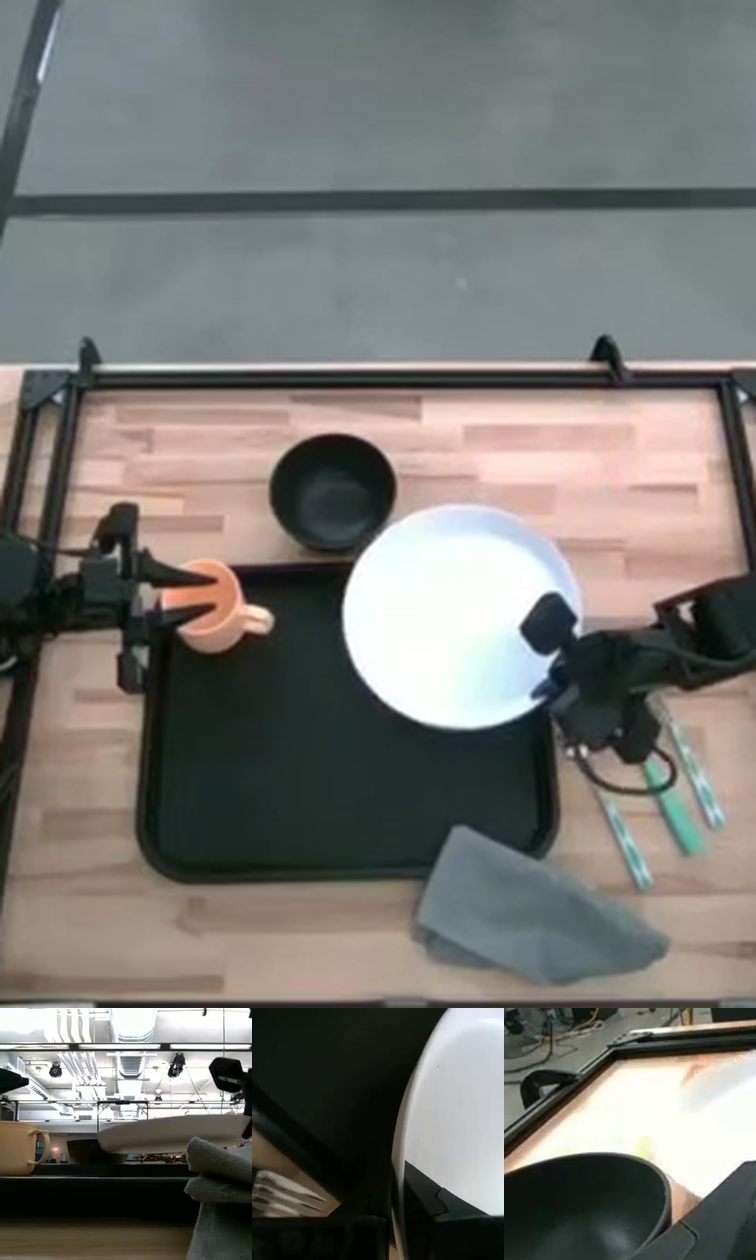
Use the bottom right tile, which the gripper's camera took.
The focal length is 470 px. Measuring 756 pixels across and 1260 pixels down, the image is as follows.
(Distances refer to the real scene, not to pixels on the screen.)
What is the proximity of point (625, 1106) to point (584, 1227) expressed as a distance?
0.199 meters

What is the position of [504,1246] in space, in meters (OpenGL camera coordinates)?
(-0.071, -0.066, -0.319)

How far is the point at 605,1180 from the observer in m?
0.331

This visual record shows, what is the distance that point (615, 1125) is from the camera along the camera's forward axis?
474 mm

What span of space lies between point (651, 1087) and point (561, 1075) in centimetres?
11.2

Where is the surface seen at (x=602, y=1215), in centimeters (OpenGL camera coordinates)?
(-1.6, -5.2, -32.7)

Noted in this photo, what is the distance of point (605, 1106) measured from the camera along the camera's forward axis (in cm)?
51.8

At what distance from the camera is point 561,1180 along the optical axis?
0.340 m

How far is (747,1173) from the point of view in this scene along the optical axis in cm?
9.7

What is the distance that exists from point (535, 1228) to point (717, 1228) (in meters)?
0.271

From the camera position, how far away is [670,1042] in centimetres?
62.6

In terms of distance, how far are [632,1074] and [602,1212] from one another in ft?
0.923

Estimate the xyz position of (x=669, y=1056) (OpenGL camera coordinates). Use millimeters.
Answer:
(50, 98, -607)

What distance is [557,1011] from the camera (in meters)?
2.783

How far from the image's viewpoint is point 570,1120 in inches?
20.07

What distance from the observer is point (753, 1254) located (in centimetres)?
8.5
